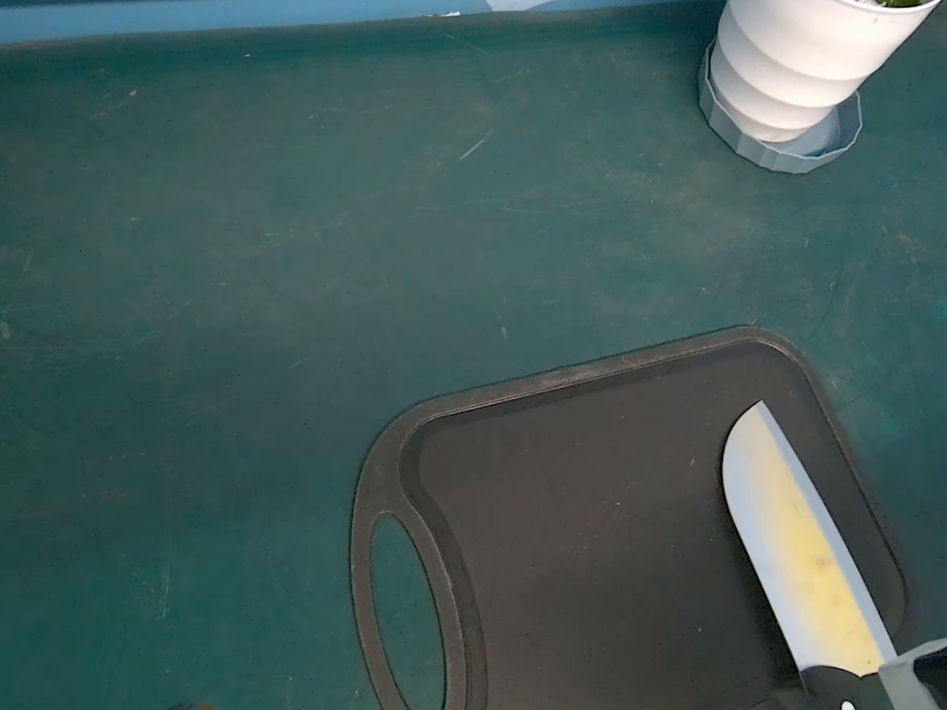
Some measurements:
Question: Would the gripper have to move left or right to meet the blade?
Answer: For the blade, it's right.

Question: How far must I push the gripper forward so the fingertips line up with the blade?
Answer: 18.2 centimetres or so.

